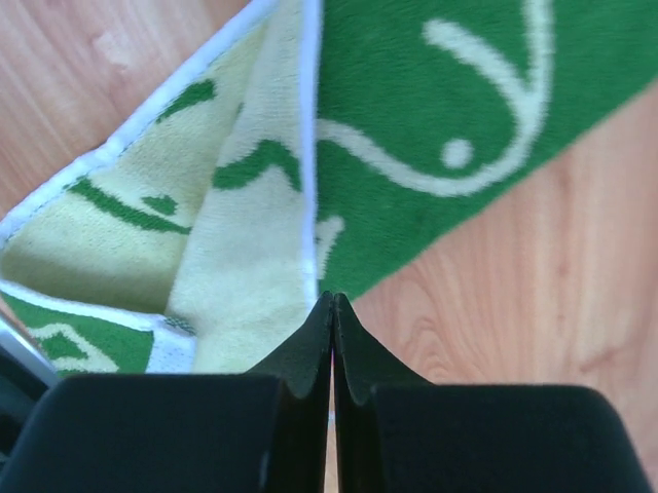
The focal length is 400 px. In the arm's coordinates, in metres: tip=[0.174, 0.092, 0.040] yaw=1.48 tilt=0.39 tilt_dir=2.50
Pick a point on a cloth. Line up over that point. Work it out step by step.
Cloth: at (306, 153)
Going straight down, the gripper lands at: (320, 264)
Gap right in the picture ≈ -0.006 m
Gap up in the picture ≈ 0.053 m
Picture right, in the arm's axes = (cos(yaw), sin(yaw)) = (cos(1.48), sin(1.48)) = (0.091, 0.996)
Picture up, in the arm's axes = (-sin(yaw), cos(yaw)) = (-0.996, 0.091)
Move = gap right × picture right + gap up × picture up = -0.006 × (0.091, 0.996) + 0.053 × (-0.996, 0.091) = (-0.053, -0.001) m
Goal = tip + move = (0.174, 0.092) + (-0.053, -0.001) = (0.121, 0.091) m
Length of the move = √((-0.053)² + (-0.001)²) = 0.053 m
Already lined up (within 0.02 m)? 0.053 ≥ 0.02, so no
